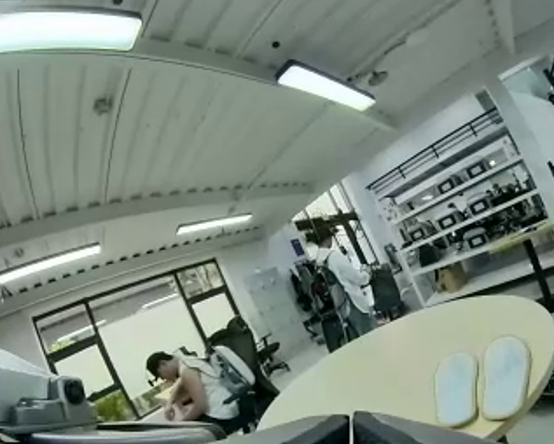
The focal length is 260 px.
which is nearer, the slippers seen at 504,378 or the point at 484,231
The slippers seen at 504,378 is closest.
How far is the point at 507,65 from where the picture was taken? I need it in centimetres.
The depth is 248.4 centimetres.
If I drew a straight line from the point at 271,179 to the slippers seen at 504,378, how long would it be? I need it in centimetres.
428.5 centimetres or so.
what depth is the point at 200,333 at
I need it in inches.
The depth is 194.5 inches.
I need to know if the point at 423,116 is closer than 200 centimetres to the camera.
No.
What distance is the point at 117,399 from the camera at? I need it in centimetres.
372.4 centimetres or so.
